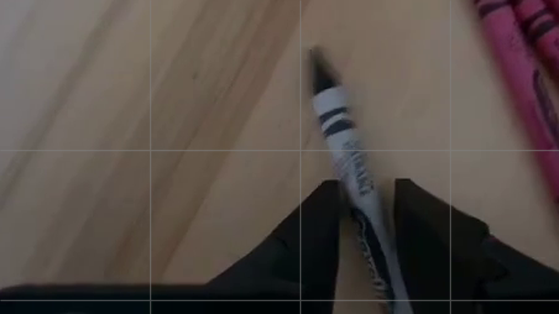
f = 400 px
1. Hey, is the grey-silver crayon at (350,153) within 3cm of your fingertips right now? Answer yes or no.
yes
